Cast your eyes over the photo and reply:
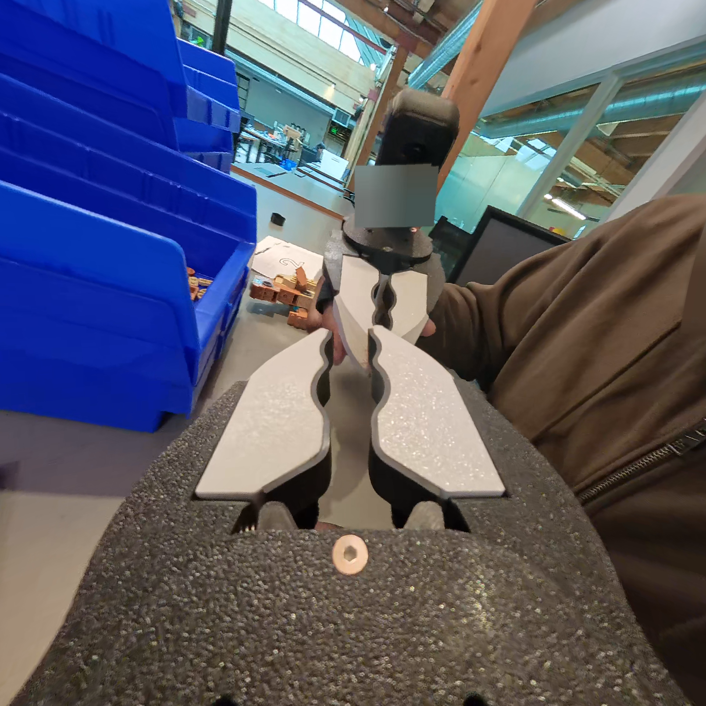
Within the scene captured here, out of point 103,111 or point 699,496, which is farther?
point 103,111

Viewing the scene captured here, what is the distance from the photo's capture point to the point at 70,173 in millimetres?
255

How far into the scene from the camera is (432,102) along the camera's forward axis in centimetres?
17.4

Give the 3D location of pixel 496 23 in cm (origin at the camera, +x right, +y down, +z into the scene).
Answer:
(61.4, -140.4, 126.3)

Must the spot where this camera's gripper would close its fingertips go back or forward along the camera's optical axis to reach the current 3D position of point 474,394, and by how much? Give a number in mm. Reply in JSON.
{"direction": "back", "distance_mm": 55}

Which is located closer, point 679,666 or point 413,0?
point 679,666

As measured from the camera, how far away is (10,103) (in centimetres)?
23.0

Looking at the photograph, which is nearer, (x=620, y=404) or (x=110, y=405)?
(x=110, y=405)

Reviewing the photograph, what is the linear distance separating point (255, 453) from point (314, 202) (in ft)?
5.933

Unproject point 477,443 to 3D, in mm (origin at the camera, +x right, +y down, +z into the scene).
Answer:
(31, 23, 74)

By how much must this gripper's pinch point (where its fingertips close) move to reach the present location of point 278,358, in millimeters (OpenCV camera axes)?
(-26, 11, -39)

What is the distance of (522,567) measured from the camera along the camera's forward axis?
0.158ft

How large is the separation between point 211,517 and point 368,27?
6.708 m

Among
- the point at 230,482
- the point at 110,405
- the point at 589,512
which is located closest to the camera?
the point at 230,482

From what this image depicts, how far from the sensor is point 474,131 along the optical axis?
4.477 meters

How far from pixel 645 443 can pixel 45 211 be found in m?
0.372

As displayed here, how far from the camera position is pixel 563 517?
2.31 inches

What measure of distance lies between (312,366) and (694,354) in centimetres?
30.3

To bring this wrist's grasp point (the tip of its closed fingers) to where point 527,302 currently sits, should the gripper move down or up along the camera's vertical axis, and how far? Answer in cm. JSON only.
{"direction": "up", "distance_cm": 5.7}

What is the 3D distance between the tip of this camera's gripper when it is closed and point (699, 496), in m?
0.250

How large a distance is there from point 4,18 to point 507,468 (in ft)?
1.394

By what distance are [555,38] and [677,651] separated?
4.733 m

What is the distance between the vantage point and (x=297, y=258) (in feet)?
1.775

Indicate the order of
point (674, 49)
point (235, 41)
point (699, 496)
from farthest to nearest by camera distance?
point (235, 41) → point (674, 49) → point (699, 496)

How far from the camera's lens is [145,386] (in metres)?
0.157

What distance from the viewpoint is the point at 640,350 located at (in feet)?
0.835

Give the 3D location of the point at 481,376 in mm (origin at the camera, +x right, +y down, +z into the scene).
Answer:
(203, 37, 465)
